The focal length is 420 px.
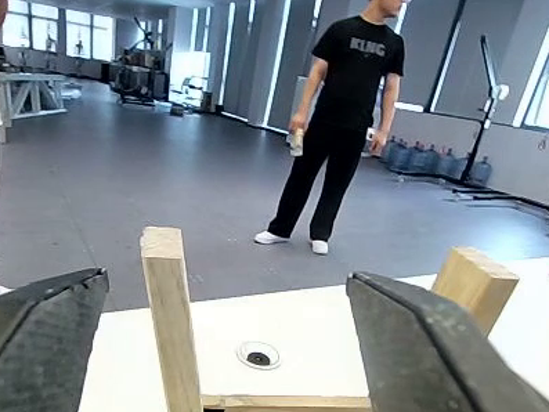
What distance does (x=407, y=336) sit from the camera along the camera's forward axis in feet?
0.232

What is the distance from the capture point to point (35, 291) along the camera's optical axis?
0.071 meters

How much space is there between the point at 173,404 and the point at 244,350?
13.40 inches

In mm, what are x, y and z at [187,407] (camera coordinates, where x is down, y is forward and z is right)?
(69, 133, -30)

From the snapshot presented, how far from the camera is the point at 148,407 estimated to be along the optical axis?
0.352 metres

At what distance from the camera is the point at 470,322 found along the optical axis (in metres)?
0.068

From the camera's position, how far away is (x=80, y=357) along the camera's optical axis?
79mm

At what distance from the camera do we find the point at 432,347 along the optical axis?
0.064 m

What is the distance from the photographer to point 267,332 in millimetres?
500

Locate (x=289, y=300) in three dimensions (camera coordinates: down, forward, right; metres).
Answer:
(0.134, 0.583, 0.021)

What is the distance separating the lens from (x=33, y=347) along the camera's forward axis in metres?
0.062

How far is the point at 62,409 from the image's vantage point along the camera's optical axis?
69mm

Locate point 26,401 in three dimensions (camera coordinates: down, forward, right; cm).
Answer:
(3.0, 5.8, -3.8)

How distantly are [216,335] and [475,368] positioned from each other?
0.443 metres

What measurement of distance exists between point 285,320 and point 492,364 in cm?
49.1
